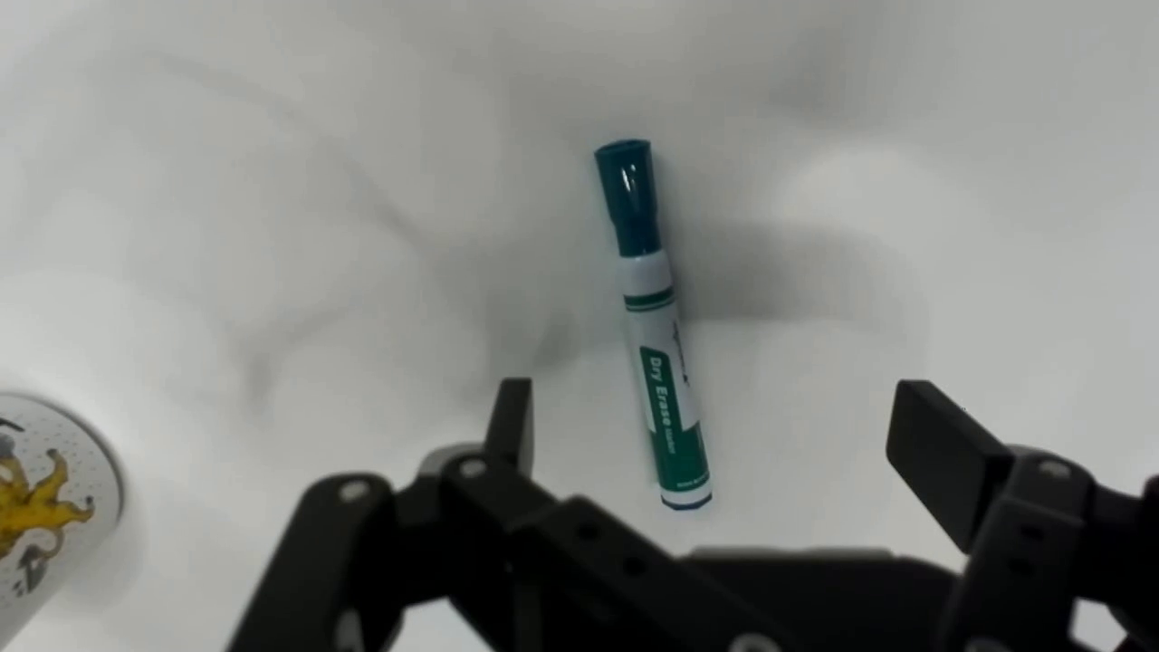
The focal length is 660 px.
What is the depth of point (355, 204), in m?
0.232
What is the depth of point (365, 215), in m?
0.233
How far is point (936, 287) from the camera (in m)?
0.230
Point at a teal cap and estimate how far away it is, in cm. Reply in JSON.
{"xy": [626, 155], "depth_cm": 20.8}
